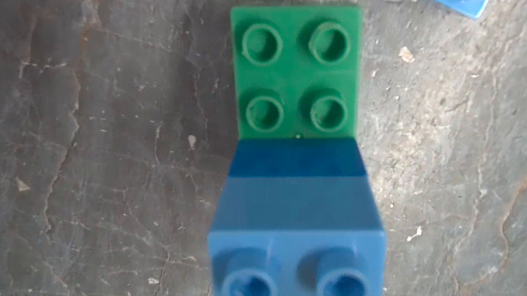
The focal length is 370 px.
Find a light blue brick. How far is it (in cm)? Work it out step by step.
Location: (296, 235)
Opposite edges: (208, 246), (385, 244)
Size in the image = √((385 − 208)² + (246 − 244)²) = 177 px
Physical size ≈ 3.1 cm
Depth = focal length × physical size / size in the image = 370 × 3.1 / 177 = 6.5 cm
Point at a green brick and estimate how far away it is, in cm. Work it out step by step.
Location: (296, 44)
Opposite edges: (234, 72), (358, 70)
Size in the image = √((358 − 234)² + (72 − 70)²) = 124 px
Physical size ≈ 3.1 cm
Depth = focal length × physical size / size in the image = 370 × 3.1 / 124 = 9.2 cm
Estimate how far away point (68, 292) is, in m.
0.18
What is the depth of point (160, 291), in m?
0.18
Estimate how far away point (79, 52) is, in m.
0.14
